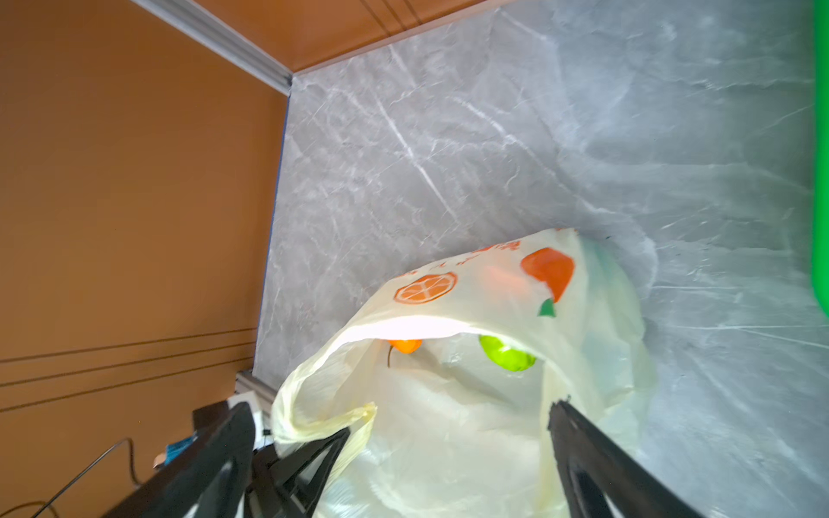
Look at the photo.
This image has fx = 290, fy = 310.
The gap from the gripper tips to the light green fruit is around 28.2 centimetres.
